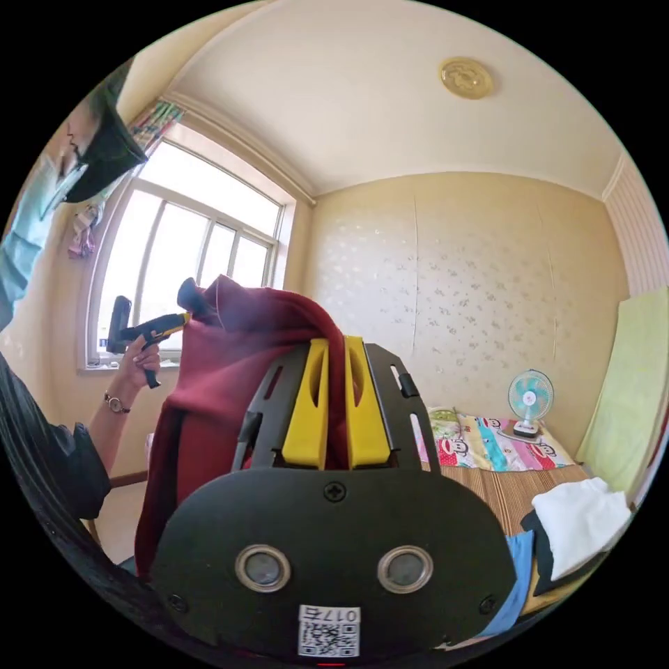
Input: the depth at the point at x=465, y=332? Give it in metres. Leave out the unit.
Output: 1.631
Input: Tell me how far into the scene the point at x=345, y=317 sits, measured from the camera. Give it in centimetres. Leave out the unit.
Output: 223.8
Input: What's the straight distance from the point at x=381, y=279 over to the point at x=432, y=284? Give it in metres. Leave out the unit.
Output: 0.553
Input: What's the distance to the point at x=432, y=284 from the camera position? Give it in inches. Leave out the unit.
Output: 70.5
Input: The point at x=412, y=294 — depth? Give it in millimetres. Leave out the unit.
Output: 1889
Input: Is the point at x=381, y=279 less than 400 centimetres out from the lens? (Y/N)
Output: Y
